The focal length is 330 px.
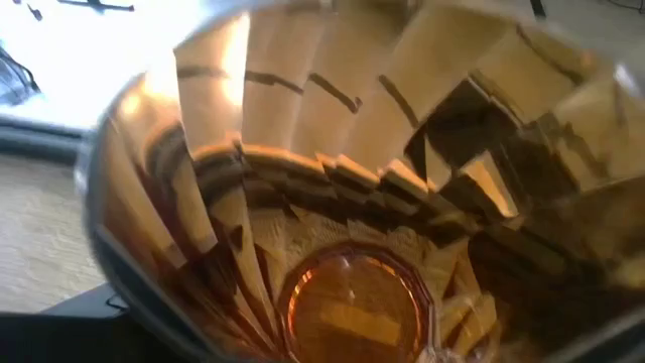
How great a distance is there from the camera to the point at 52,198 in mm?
194

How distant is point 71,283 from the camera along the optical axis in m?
0.158

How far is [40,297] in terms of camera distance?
15.3 centimetres

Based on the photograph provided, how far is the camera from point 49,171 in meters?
0.209

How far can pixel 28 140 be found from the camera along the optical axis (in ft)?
0.727

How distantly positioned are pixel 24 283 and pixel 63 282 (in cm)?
2.0

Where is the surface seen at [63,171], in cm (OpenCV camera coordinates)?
(-17.1, -0.7, 20.9)

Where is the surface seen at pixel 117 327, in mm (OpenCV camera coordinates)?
(-36, 25, 55)

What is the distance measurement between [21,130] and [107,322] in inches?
10.01

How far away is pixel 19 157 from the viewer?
0.723 feet

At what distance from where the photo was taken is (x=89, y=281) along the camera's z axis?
0.158 m

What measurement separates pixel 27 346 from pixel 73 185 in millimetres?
203

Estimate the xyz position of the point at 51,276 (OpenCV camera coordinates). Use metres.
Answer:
(-0.138, 0.047, 0.161)

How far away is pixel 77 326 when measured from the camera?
0.047 m

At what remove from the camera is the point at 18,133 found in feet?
0.736
